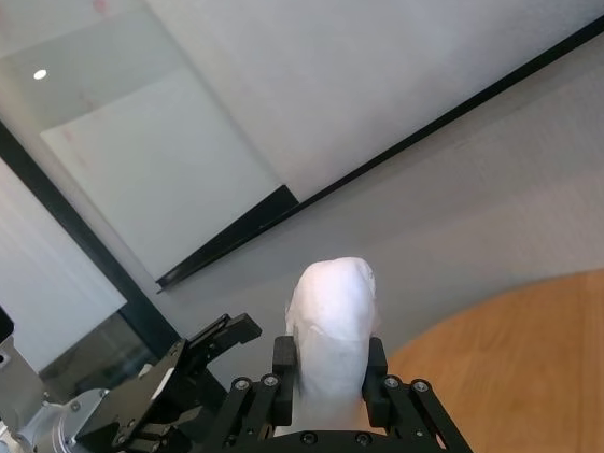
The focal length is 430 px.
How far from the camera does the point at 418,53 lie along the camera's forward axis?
1.503 feet

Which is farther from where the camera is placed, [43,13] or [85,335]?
[85,335]

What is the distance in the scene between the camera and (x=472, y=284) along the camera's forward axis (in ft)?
2.076

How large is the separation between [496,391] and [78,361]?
228.8cm

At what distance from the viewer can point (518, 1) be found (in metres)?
0.371

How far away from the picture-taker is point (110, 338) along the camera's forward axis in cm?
224.8

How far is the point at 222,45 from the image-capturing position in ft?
2.131

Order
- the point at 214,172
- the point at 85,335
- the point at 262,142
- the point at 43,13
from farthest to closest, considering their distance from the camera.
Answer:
the point at 85,335, the point at 43,13, the point at 214,172, the point at 262,142

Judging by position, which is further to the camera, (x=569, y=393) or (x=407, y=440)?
(x=569, y=393)

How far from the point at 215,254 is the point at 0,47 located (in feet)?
3.673

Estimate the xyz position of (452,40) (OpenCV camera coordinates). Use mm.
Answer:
(150, -185, 426)

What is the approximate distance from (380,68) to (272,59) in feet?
0.571

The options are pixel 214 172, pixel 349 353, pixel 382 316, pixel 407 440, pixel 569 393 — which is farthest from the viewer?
pixel 214 172

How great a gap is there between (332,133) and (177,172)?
621mm

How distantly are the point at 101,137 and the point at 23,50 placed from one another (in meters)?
0.383

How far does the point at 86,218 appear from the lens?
219.0 cm

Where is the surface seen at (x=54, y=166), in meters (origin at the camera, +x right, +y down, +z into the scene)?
(-1.162, -0.282, 1.979)

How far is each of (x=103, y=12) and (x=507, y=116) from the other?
0.839 meters

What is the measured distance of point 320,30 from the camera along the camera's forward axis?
1.715 ft

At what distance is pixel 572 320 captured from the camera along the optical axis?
445 millimetres

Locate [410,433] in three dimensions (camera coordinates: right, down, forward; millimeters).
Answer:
(31, 58, 117)

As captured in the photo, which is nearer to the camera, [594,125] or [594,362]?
[594,362]

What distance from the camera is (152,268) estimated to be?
6.119 feet
